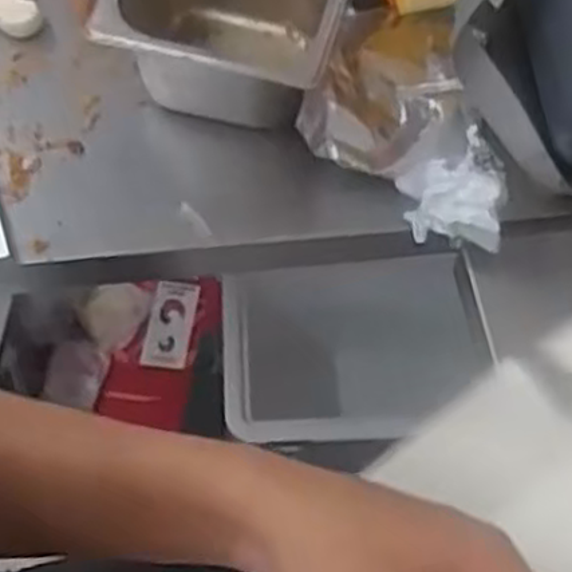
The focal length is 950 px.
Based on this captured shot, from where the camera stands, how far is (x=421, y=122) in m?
0.755

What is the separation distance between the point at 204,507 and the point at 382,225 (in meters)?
0.410

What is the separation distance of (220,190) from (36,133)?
0.508 feet

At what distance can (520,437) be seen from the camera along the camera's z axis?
18.02 inches

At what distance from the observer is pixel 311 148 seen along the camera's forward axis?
2.416ft

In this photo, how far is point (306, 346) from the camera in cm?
133.3

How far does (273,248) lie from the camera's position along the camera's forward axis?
28.84 inches

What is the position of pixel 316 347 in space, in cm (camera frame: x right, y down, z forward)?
(4.5, 8.8, 133.5)

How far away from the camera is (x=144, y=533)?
37.0 cm

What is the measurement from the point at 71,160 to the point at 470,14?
327mm

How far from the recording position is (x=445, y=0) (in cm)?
72.3

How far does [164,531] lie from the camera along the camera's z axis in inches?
14.41

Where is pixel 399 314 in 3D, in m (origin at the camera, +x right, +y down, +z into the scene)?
(0.157, 0.039, 1.292)

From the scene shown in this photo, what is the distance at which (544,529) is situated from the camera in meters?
0.449

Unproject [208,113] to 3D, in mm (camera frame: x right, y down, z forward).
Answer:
(-62, -139, 772)

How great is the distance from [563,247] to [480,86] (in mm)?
149
